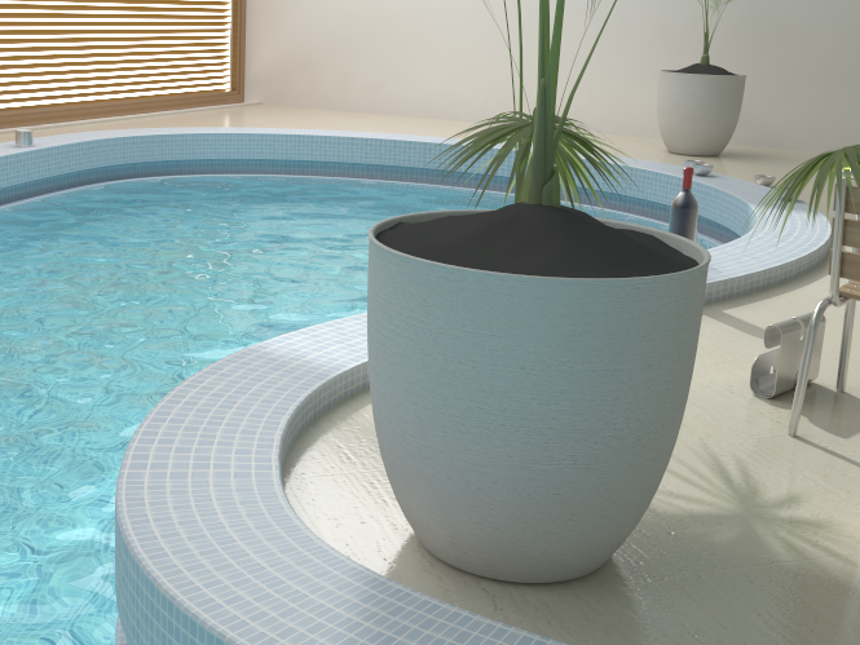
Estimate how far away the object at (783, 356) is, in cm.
343.6
